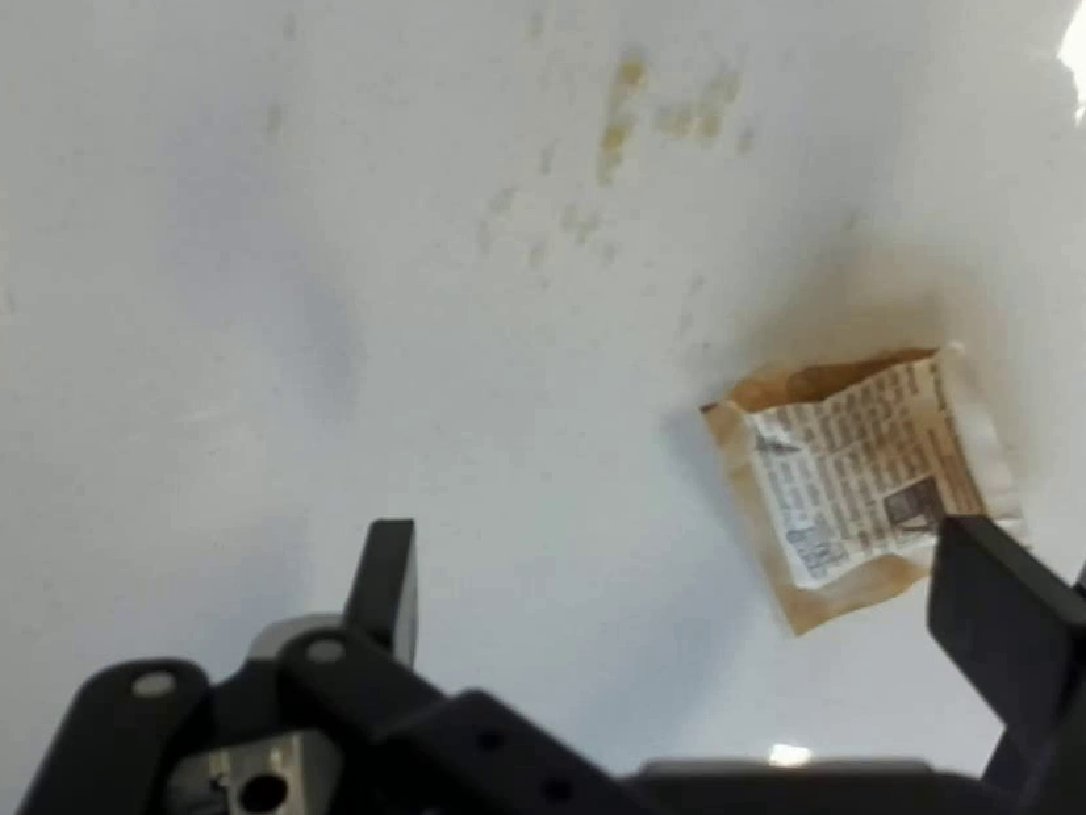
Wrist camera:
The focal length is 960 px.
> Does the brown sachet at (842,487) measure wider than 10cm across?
no
